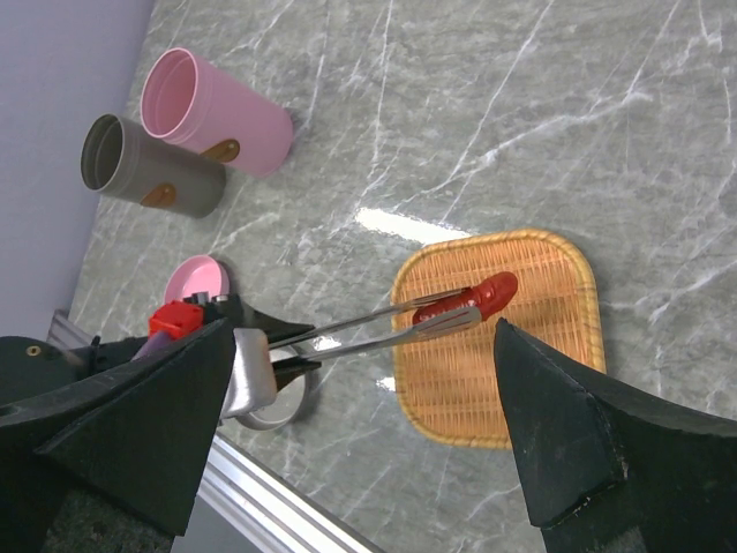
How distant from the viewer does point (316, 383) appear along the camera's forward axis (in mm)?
553

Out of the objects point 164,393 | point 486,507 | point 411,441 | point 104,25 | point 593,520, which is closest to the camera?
point 593,520

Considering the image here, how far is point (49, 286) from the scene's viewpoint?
88.2cm

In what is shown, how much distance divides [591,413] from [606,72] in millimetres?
443

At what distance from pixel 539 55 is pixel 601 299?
0.25 metres

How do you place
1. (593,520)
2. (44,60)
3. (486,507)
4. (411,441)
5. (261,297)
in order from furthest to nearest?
1. (44,60)
2. (261,297)
3. (411,441)
4. (486,507)
5. (593,520)

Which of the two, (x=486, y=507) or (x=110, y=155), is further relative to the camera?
(x=110, y=155)

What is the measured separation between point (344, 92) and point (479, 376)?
0.39 m

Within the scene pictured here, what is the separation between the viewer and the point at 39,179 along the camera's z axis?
2.678 ft

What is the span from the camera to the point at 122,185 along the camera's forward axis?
22.37 inches

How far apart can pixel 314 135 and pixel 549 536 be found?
56.9 cm

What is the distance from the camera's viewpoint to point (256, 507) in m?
0.58

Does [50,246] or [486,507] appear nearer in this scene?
[486,507]

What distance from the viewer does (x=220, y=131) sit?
1.751ft

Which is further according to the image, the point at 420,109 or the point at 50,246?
the point at 50,246

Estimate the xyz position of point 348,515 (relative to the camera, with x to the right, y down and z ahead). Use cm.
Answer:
(-2.2, 26.9, 51.0)

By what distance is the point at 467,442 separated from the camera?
0.42 metres

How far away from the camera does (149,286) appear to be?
75.7 cm

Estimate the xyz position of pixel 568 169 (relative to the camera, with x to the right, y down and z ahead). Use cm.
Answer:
(19.1, -10.3, 42.6)

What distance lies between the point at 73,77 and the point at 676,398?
1.01 m

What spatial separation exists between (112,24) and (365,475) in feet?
2.94

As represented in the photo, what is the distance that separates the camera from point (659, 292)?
37.7 centimetres

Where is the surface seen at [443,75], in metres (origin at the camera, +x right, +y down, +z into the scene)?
(0.085, -0.228, 0.509)
